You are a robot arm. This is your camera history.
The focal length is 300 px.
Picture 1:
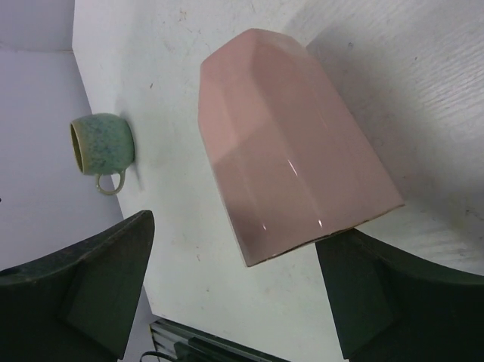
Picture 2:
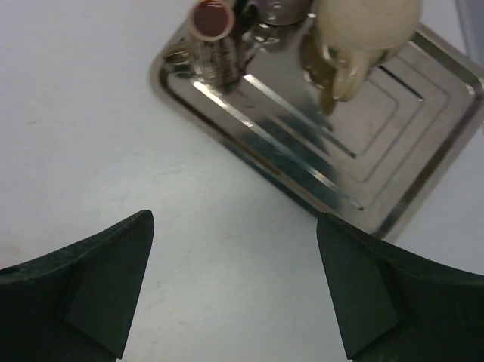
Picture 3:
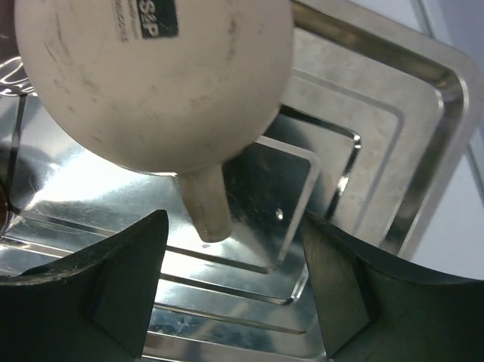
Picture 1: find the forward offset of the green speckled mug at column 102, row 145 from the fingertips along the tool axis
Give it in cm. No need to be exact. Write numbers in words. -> Twenty-seven centimetres
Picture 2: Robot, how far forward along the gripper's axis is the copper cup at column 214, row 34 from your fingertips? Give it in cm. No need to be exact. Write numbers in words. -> Nineteen centimetres
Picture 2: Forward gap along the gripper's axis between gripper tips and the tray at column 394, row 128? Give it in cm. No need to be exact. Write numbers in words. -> Nineteen centimetres
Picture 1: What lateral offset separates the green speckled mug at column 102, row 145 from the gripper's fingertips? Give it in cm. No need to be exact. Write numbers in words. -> Left twenty-two centimetres
